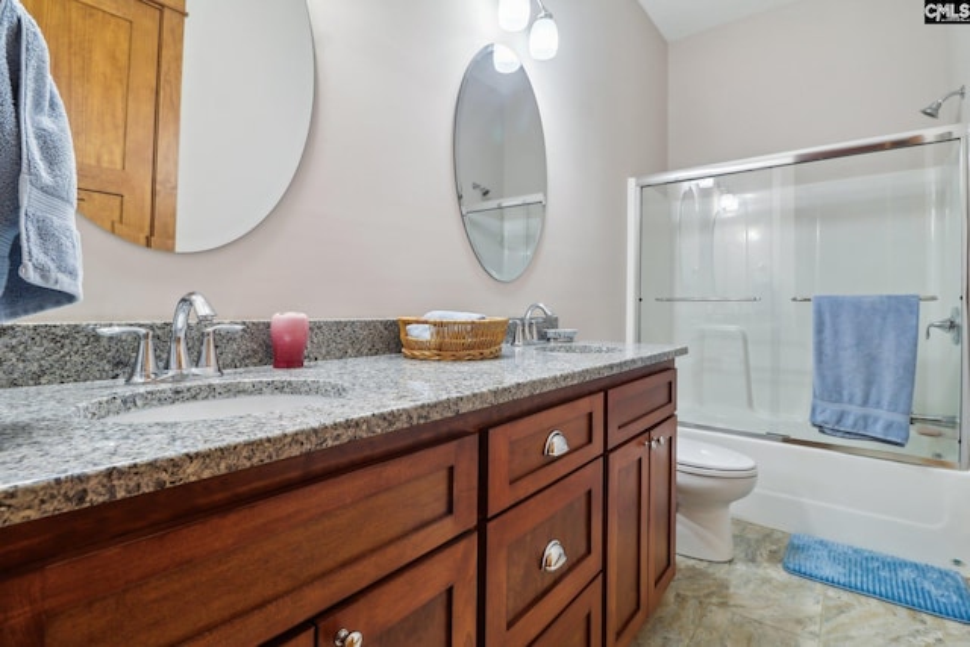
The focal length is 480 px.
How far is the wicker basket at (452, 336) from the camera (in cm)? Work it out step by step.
Endpoints: (399, 337), (506, 337)
Real size ≈ 25.1 cm
Apparent size = 506 − 399 = 107 px
Depth = focal length × real size / apparent size = 480 × 25.1 / 107 = 112.6 cm
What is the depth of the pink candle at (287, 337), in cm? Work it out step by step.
Endpoints: (289, 312), (289, 368)
Real size ≈ 11.2 cm
Apparent size = 368 − 312 = 56 px
Depth = focal length × real size / apparent size = 480 × 11.2 / 56 = 96.0 cm
